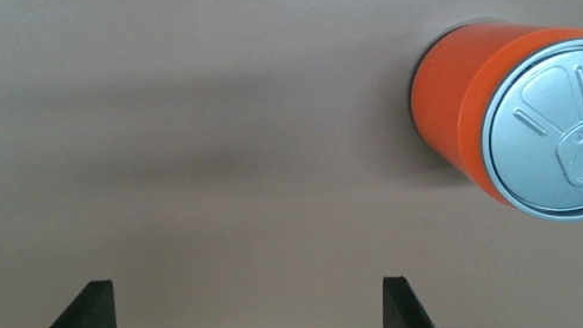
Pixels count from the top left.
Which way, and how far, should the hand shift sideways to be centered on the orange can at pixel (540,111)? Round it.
9 inches right
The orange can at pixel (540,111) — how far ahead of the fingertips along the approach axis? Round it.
~9 inches
